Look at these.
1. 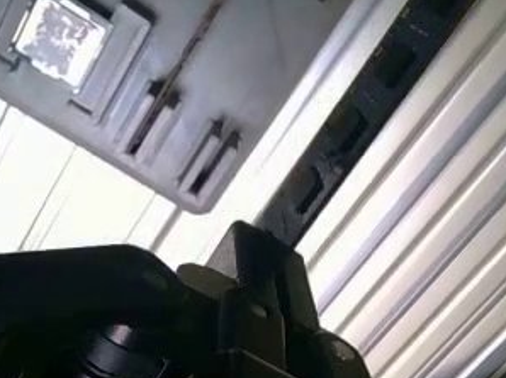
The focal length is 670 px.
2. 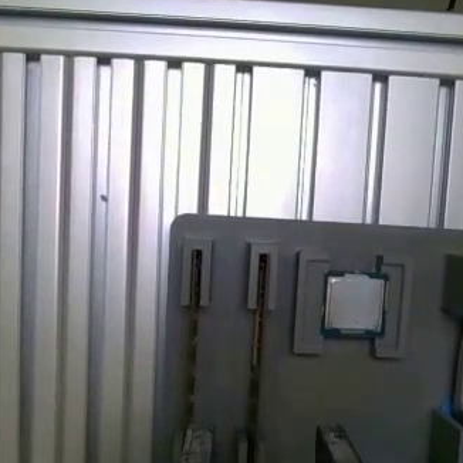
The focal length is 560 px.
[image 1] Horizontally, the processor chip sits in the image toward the left.
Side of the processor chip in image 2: right.
